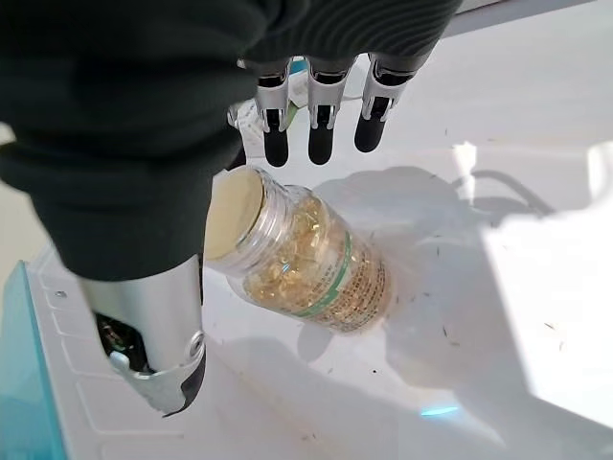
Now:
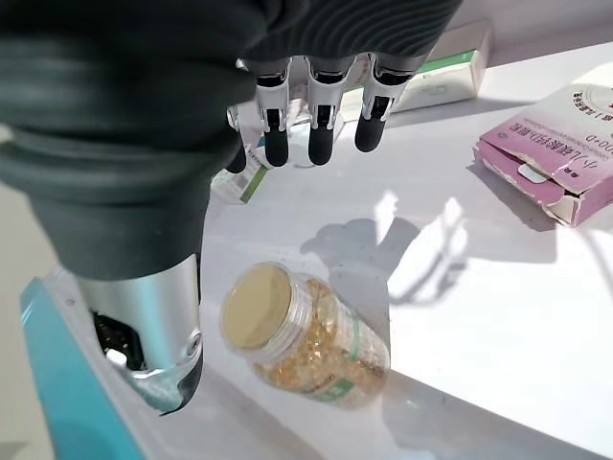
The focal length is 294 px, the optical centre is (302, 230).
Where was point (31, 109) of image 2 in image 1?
on the gripper
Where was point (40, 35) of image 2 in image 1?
on the gripper
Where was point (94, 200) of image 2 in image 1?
on the gripper
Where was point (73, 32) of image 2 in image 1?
on the gripper
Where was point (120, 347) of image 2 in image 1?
on the gripper
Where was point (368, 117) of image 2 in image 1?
on the gripper
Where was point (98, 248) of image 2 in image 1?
on the gripper
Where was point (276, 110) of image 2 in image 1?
on the gripper
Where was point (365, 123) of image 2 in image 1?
on the gripper
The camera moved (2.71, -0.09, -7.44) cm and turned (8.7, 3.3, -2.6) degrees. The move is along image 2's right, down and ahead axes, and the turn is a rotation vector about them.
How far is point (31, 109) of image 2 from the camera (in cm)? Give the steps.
Same point in image 1: it moves with the camera, so can't triangulate
Estimated depth ≈ 4.2 cm
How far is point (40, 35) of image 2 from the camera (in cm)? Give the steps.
Same point in image 1: it moves with the camera, so can't triangulate
Estimated depth ≈ 3.8 cm
